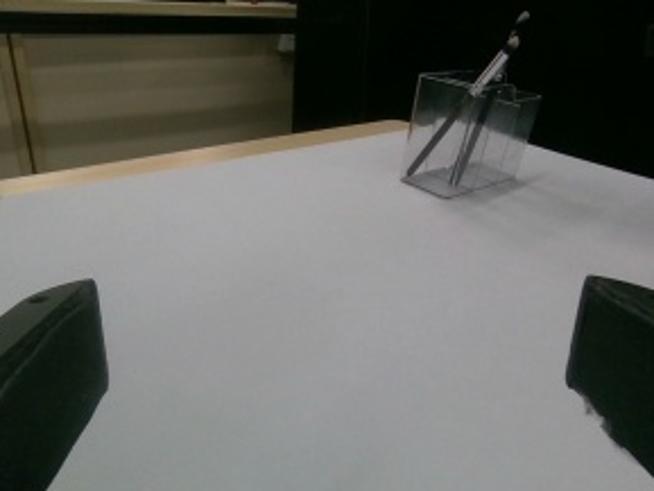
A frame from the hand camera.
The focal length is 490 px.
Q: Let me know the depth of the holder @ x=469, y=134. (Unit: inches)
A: 16.8 in
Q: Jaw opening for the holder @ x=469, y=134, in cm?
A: 9.1 cm
